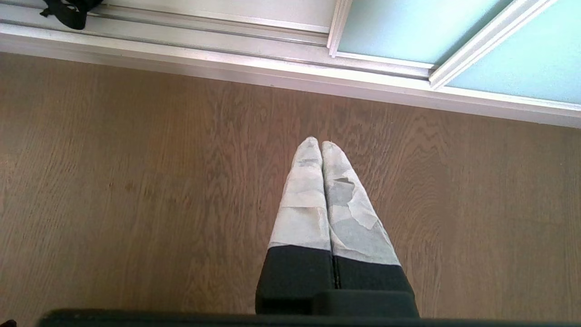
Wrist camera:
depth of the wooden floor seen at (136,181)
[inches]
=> Approximately 23.8 in.
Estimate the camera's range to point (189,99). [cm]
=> Roughly 62.7 cm from the viewpoint.
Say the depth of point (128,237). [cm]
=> Point (128,237) sits about 59.1 cm away.
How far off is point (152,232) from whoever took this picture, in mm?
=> It's roughly 593 mm from the lens.
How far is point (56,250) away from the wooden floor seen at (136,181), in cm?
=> The distance is about 20.6 cm.
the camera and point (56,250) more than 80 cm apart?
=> No.
